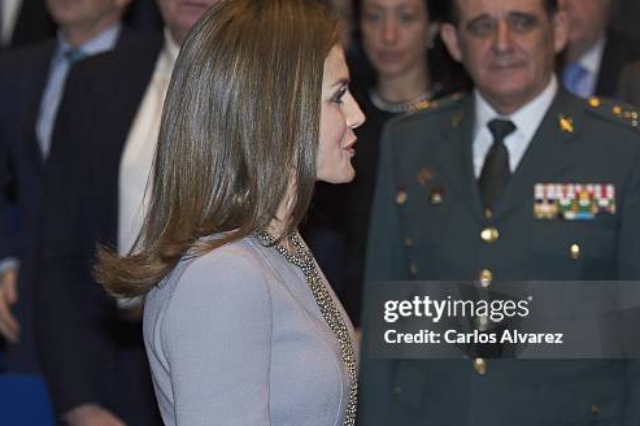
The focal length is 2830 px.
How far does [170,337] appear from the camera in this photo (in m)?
3.97

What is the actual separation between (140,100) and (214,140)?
2.99 metres

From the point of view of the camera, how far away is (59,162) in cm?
719

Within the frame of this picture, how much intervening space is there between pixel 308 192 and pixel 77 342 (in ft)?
9.29

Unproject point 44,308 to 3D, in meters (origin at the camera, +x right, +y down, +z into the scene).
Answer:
(-0.69, 0.24, 7.11)

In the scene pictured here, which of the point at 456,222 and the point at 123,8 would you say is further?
the point at 123,8

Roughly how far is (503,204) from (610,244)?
0.28 m

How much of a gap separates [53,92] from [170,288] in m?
5.51

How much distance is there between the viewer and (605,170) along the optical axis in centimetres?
639

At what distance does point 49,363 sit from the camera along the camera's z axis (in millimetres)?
7102

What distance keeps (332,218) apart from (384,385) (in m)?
1.34

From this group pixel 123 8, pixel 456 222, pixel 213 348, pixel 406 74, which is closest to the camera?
pixel 213 348

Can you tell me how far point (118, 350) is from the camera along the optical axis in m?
7.18

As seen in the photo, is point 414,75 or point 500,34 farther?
point 414,75

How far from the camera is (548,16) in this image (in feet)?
22.1

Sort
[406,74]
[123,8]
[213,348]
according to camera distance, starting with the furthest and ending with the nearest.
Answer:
[123,8] → [406,74] → [213,348]

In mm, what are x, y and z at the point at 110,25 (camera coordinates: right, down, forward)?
(-720, -646, 9733)

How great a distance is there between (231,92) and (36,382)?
10.8 ft

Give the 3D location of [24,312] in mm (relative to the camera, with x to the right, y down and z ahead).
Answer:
(-951, 319, 9069)

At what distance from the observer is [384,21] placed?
28.4 feet

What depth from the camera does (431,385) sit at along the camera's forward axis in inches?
257

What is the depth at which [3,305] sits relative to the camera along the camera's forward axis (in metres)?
9.13

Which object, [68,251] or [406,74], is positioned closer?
[68,251]
